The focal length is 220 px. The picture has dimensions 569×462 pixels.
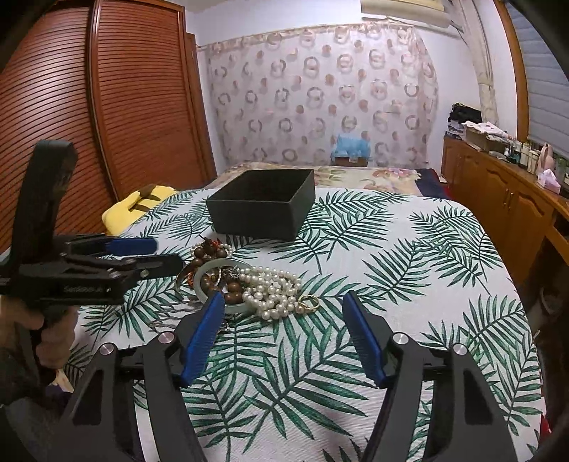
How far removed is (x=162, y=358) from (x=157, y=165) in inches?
47.87

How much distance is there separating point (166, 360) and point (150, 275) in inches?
3.92

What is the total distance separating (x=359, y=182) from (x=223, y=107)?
1.720 meters

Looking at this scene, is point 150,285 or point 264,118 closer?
point 150,285

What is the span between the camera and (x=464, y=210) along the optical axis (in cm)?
29.2

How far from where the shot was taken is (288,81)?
170.0cm

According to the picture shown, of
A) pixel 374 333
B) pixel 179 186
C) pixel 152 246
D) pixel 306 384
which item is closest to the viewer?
pixel 374 333

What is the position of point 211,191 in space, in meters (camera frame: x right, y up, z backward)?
(-0.166, 0.111, -0.478)

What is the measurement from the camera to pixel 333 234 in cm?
28.7

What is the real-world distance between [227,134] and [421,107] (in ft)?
6.580

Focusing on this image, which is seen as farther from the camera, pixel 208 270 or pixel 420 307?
pixel 208 270

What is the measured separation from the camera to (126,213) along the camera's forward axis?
0.607m

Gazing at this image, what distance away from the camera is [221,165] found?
2.348 m

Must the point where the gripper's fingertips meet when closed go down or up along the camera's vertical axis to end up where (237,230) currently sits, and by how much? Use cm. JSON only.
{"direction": "up", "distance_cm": 5.0}

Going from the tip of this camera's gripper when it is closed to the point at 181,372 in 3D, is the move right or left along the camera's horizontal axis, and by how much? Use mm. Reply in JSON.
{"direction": "left", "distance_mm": 36}

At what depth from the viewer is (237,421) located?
0.372 feet

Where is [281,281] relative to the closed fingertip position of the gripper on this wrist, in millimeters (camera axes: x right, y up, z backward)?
(-3, -4, -81)

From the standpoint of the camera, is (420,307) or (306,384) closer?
(306,384)

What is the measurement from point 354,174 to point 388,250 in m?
1.145

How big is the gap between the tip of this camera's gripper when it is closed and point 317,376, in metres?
0.071

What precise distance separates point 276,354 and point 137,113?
1.196 metres

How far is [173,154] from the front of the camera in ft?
3.599

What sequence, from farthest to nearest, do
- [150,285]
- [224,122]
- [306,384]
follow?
[224,122] → [150,285] → [306,384]

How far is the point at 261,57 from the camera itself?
1.587 metres

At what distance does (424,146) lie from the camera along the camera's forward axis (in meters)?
1.650

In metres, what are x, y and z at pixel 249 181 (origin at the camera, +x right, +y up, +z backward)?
(-0.063, 0.106, -0.390)

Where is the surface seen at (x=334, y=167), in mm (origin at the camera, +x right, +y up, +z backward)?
(343, 484, -1379)
